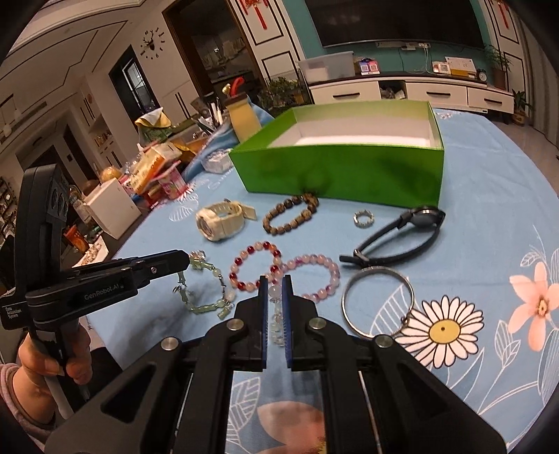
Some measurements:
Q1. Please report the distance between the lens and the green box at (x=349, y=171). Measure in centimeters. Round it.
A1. Approximately 22 cm.

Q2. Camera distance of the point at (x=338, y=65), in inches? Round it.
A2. Approximately 53 in.

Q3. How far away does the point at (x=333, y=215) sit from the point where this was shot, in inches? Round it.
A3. Approximately 9 in.

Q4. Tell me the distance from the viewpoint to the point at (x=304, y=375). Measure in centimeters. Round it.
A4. Approximately 13 cm.

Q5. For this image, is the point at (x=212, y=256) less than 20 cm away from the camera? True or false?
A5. False.

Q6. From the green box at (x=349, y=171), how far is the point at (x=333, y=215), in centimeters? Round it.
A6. Approximately 5 cm.

